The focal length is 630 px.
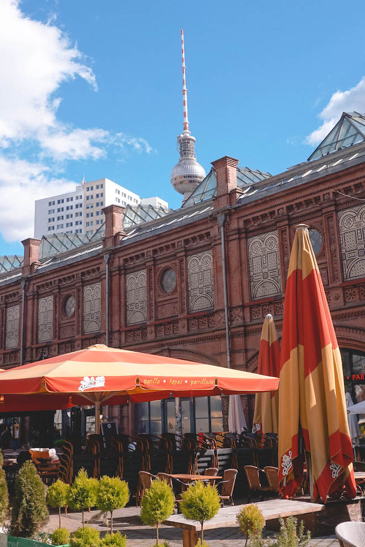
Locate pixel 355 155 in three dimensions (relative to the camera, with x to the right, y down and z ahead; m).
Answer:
(5.57, -3.81, 20.13)

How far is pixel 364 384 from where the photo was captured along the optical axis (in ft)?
59.8

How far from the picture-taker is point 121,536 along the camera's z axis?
20.5 ft

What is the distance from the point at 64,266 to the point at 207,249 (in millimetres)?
8731

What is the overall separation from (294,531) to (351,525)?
0.66 metres

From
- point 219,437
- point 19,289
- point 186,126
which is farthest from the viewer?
point 186,126

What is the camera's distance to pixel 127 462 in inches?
483

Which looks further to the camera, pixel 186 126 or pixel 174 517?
pixel 186 126

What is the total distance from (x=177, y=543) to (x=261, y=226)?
45.2 feet

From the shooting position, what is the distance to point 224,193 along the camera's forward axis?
22.5 m

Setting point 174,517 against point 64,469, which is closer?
point 174,517

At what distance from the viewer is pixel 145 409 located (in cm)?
2513

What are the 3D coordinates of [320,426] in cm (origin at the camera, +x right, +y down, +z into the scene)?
(160, 177, 738)

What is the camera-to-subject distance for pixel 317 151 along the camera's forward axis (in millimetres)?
23382

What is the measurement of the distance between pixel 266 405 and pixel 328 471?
23.5 feet

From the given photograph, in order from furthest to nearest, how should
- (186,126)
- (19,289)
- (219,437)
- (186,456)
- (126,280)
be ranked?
1. (186,126)
2. (19,289)
3. (126,280)
4. (219,437)
5. (186,456)

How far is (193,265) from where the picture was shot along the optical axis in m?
23.5

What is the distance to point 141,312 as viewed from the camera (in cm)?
2532

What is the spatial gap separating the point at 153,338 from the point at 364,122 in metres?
11.2

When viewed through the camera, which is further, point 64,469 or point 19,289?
point 19,289

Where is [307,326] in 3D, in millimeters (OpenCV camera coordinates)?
(1550, 646, 7850)

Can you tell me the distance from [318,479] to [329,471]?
151 mm

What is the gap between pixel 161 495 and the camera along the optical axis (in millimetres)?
6308
